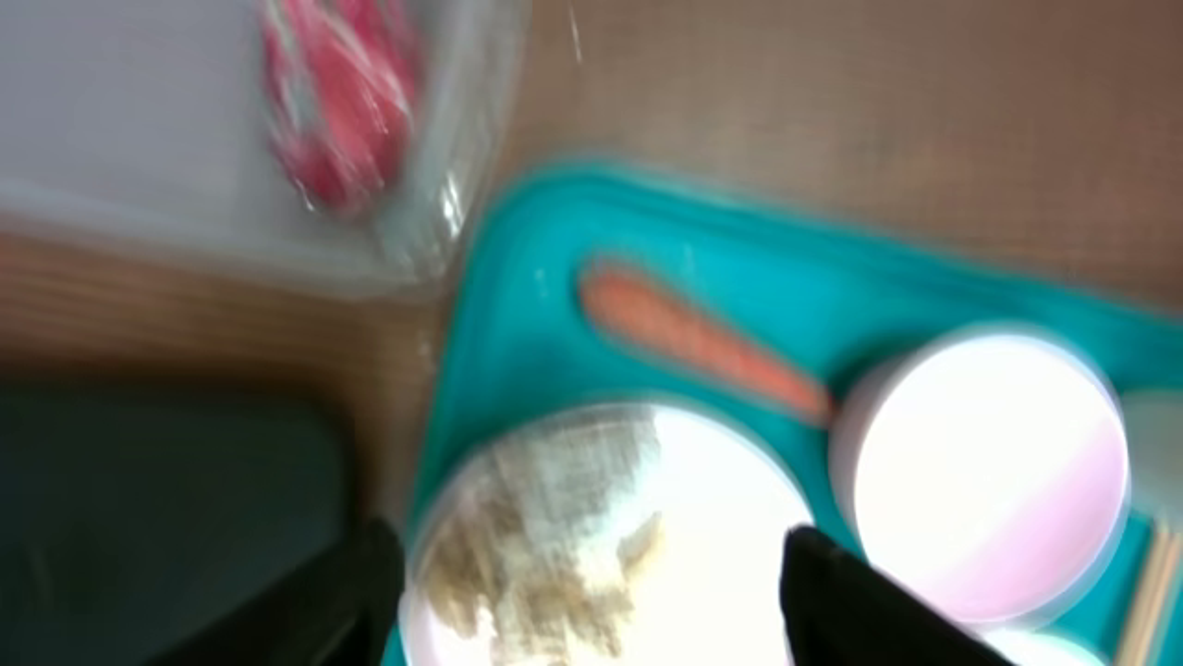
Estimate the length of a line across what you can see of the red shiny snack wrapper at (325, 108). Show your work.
Real size ≈ 5.8 cm
Edge pixels: (270, 108), (413, 108)
Size in pixels = 413 − 270 = 143 px
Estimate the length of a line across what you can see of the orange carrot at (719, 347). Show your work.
Real size ≈ 12.1 cm
Edge pixels: (580, 282), (828, 398)
Size in pixels = √((828 − 580)² + (398 − 282)²) = 274 px
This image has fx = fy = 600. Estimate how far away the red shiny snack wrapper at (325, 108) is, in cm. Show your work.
Depth = focal length × real size ÷ size in pixels = 600 × 5.8 ÷ 143 = 24.3 cm
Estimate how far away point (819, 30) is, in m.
0.265
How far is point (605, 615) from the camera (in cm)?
26.1
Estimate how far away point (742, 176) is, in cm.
26.8
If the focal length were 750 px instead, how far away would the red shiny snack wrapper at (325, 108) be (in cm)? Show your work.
Depth = focal length × real size ÷ size in pixels = 750 × 5.8 ÷ 143 = 30.4 cm
